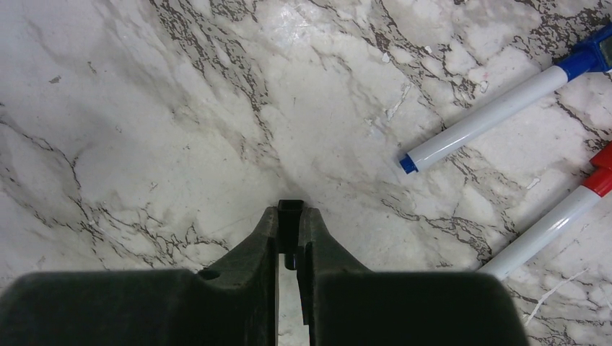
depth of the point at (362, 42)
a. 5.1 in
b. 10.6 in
a
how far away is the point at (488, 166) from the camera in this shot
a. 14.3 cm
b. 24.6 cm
a
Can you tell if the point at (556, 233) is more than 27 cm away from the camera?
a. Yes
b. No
b
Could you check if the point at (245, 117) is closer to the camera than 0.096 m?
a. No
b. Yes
a
